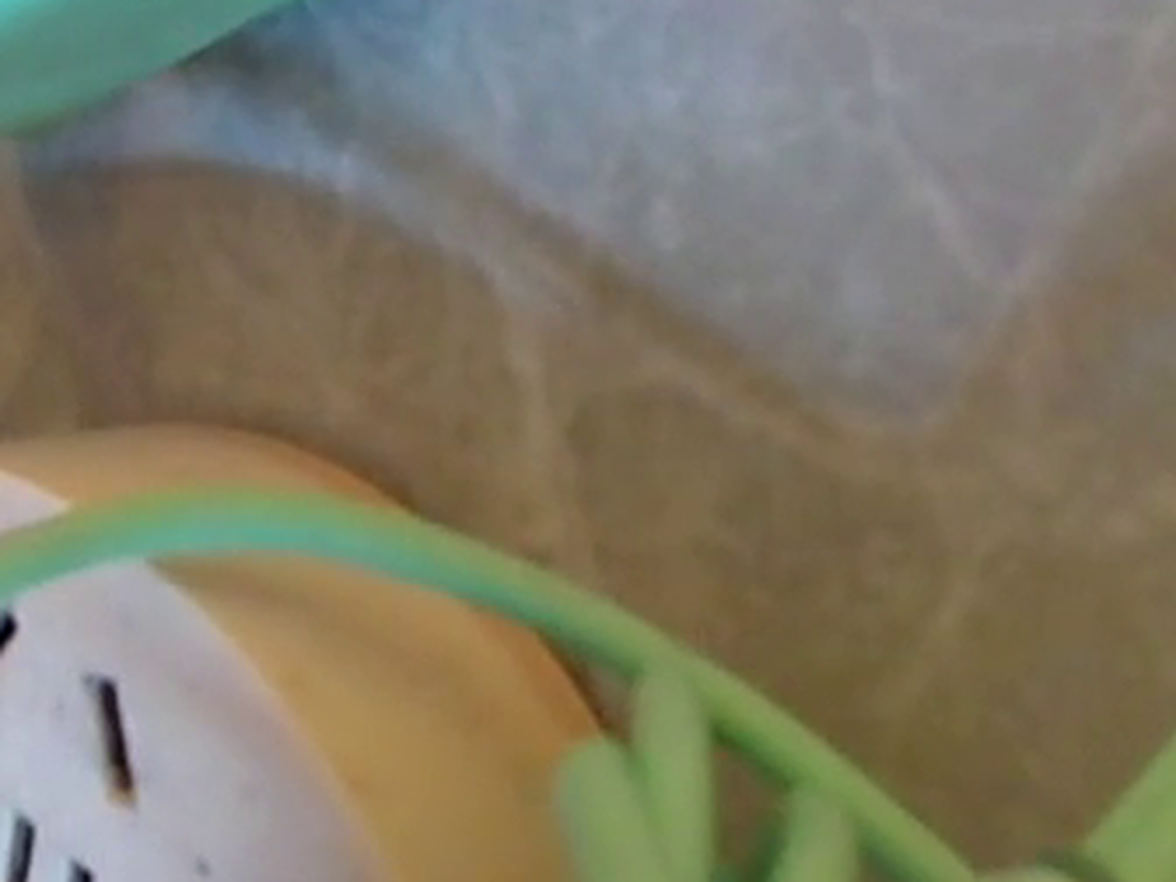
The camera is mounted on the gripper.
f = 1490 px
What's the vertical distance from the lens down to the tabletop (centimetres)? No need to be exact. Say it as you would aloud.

nine centimetres

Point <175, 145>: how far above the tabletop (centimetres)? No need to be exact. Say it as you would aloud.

zero centimetres

